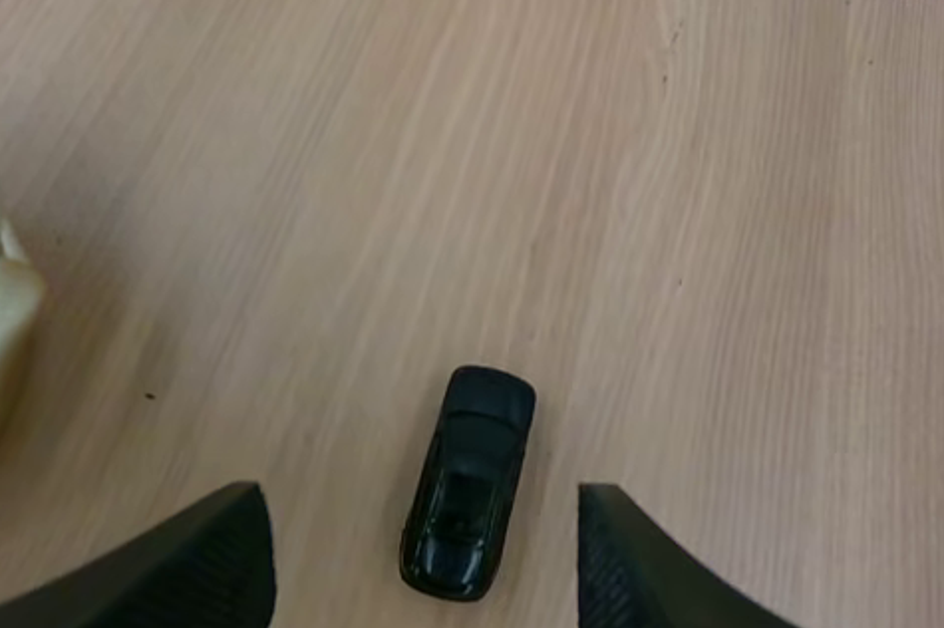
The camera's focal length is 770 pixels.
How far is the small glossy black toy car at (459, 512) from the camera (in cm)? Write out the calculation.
Actual span ~ 6.6 cm
Edge pixels: (439, 596), (495, 371)
Span in pixels = sqrt((495 - 439)**2 + (596 - 371)**2) = 232 px
Distance from the camera = focal length * actual span / span in pixels = 770 * 6.6 / 232 = 21.9 cm
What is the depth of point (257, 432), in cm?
23.3
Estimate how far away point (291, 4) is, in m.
0.295
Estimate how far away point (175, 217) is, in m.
0.255
